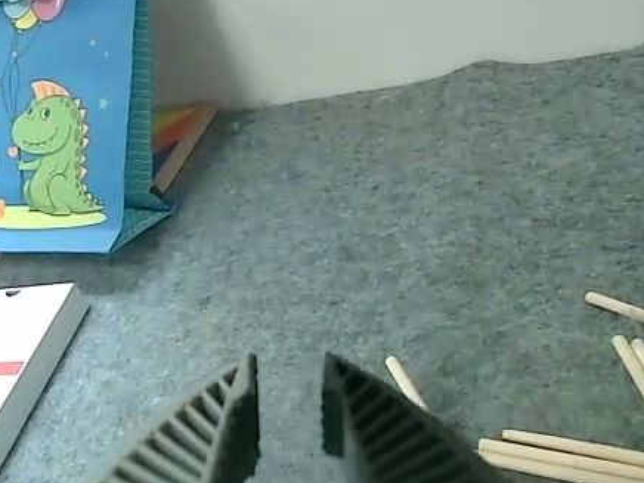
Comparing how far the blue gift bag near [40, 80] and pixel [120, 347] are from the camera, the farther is the blue gift bag near [40, 80].
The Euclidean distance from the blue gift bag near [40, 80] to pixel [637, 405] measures 17 in.
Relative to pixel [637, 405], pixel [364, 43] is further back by 9 in.
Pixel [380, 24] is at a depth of 20 in.
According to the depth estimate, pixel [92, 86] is 19 in from the camera.
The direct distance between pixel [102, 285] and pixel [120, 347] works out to 3 in.
